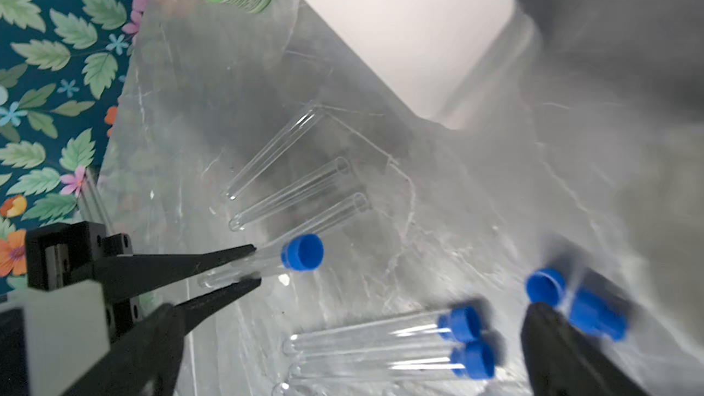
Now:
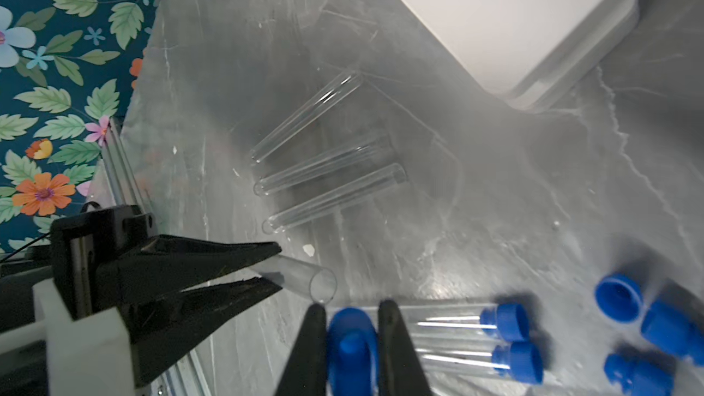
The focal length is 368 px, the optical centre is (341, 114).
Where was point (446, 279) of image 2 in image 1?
[408, 291]
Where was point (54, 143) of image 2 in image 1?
[28, 198]
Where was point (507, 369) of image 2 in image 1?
[462, 368]
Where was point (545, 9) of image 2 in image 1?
[456, 44]
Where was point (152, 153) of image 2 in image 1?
[130, 199]
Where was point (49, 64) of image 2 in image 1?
[22, 119]
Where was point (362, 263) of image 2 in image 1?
[334, 285]
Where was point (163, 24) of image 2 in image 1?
[137, 71]
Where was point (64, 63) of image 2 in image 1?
[37, 117]
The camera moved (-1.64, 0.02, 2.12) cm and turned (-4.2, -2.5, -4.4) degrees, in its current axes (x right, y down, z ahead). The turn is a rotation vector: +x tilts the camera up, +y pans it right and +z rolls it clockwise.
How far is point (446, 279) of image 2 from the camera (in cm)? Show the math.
Same point in image 1: (408, 291)
Lens distortion: small, but non-square pixels can throw off triangulation
Depth ~ 21.0 cm
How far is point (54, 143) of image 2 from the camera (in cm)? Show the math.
Same point in image 1: (28, 198)
Lens distortion: small
With the camera's turn undone = (28, 198) rotated by (4.2, 2.5, 4.4) degrees = (54, 145)
Disparity in y = 145 - 143 = 2 px, too small to triangulate
Depth ~ 65.3 cm
